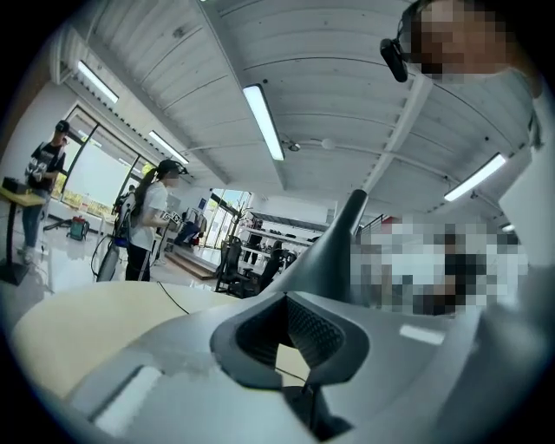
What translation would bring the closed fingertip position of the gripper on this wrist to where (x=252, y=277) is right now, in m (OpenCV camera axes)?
(-0.439, 0.791, 1.882)

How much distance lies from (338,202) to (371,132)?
1.448m

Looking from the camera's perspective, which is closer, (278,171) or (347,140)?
(347,140)

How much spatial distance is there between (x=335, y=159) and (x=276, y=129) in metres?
0.993

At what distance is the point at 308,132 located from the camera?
142.5 centimetres

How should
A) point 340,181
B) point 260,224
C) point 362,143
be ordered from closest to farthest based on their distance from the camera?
point 362,143
point 340,181
point 260,224

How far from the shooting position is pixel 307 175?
2.299 meters

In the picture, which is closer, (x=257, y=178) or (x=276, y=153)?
(x=276, y=153)

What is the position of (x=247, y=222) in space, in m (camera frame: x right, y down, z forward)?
(-0.608, -0.040, 2.436)

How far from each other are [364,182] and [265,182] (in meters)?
2.031

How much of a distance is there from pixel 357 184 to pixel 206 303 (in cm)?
258.7

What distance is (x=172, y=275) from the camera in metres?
1.837

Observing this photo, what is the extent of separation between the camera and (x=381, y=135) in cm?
110.1

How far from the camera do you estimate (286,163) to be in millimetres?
2122

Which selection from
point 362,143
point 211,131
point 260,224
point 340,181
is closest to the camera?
point 362,143

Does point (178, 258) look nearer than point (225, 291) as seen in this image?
No

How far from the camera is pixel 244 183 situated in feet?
9.999

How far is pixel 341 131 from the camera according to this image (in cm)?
126.7

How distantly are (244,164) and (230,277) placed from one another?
207.2 cm

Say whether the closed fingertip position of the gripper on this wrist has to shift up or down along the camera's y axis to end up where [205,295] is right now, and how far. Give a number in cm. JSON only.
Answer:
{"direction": "down", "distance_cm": 29.3}

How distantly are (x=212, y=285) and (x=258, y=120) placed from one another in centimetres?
263.9

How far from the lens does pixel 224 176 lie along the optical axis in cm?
295.6

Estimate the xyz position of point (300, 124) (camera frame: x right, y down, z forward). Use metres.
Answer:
(0.251, -1.213, 1.345)

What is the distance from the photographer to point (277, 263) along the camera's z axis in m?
1.609

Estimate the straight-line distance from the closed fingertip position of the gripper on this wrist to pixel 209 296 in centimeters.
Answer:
63.8

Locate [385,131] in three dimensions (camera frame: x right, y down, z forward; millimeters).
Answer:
(1178, -1041, 1032)

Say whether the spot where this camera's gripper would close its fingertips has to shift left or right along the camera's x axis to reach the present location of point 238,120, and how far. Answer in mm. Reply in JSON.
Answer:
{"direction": "left", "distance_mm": 572}
